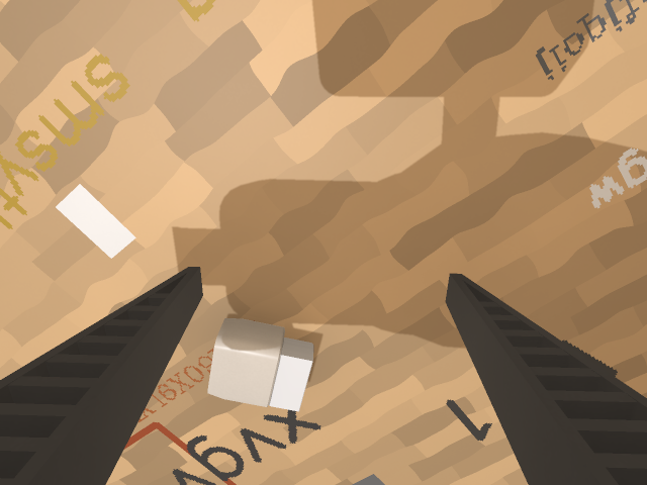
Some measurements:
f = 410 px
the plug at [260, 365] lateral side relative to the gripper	left
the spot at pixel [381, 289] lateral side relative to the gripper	right
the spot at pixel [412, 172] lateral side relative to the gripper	right
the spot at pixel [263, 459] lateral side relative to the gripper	left
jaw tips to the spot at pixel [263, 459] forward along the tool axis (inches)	0.5
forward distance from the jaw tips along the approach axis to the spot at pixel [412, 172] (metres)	0.009
